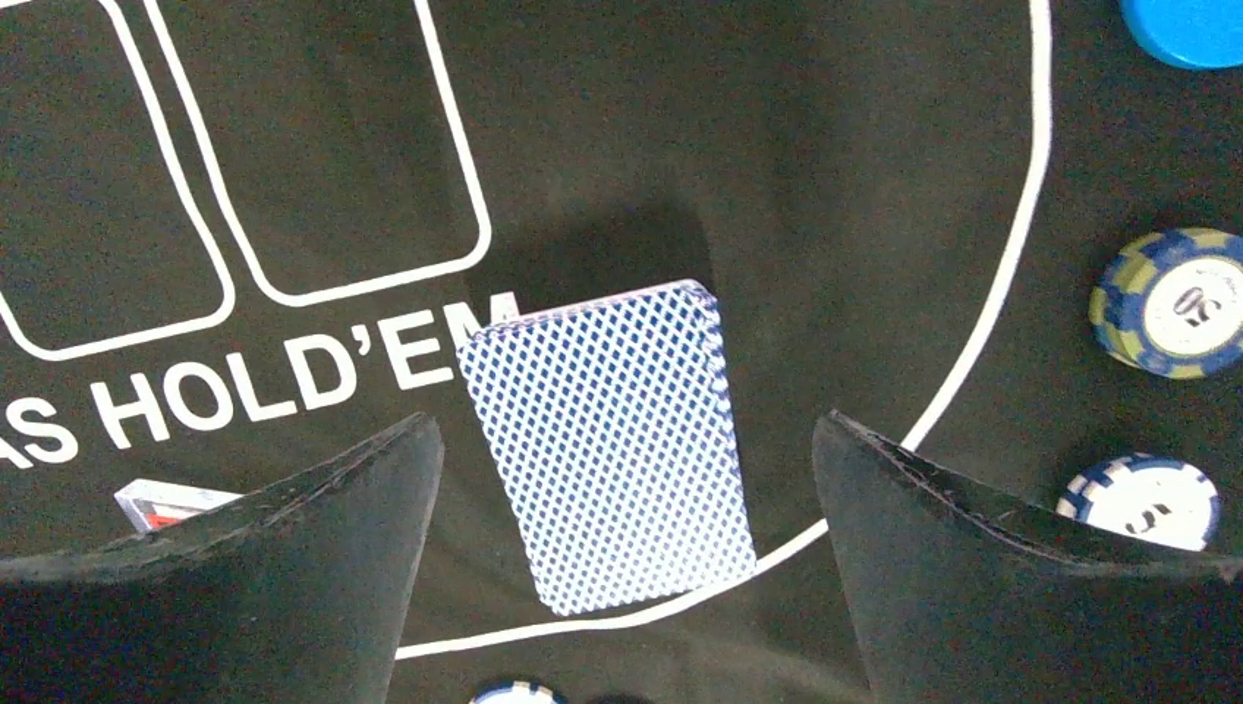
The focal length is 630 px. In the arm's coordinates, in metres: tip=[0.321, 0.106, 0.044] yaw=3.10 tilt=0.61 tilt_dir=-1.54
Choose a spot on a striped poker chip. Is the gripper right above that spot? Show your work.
Striped poker chip: at (1167, 294)
Where the gripper would land: (628, 399)
Gap right in the image ≈ 0.145 m
Gap up in the image ≈ 0.026 m
Image right, in the arm's axes = (cos(yaw), sin(yaw)) = (cos(3.10), sin(3.10)) = (-0.999, 0.042)
Image up, in the arm's axes = (-sin(yaw), cos(yaw)) = (-0.042, -0.999)
Move = gap right · image right + gap up · image up = 0.145 · (-0.999, 0.042) + 0.026 · (-0.042, -0.999) = (-0.146, -0.020) m
Goal = tip + move = (0.321, 0.106) + (-0.146, -0.020) = (0.175, 0.086) m
Distance to move = √((-0.146)² + (-0.020)²) = 0.147 m
Lined up (within 0.02 m)? 0.147 ≥ 0.02, so no
